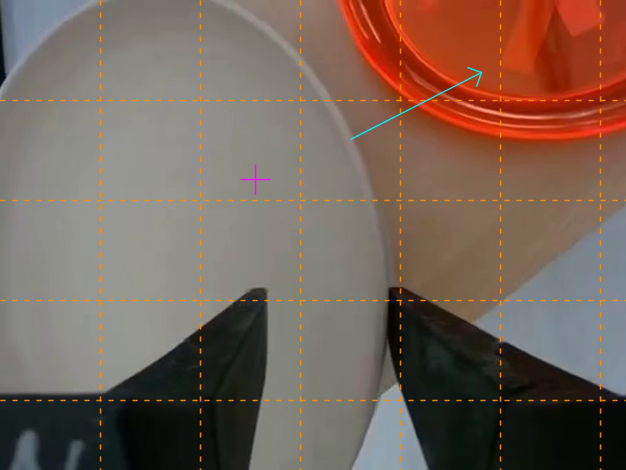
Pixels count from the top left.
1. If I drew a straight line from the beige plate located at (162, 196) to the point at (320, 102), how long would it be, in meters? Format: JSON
{"answer_m": 0.080}
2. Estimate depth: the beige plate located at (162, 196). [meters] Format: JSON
{"answer_m": 0.175}
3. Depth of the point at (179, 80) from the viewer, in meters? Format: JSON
{"answer_m": 0.156}
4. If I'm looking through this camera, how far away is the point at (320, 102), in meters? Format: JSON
{"answer_m": 0.137}
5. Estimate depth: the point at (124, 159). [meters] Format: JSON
{"answer_m": 0.176}
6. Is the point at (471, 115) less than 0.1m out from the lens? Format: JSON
{"answer": false}
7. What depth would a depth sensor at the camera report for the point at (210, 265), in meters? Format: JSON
{"answer_m": 0.168}
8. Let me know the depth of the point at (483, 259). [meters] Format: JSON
{"answer_m": 0.170}
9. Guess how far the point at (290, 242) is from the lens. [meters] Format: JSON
{"answer_m": 0.148}
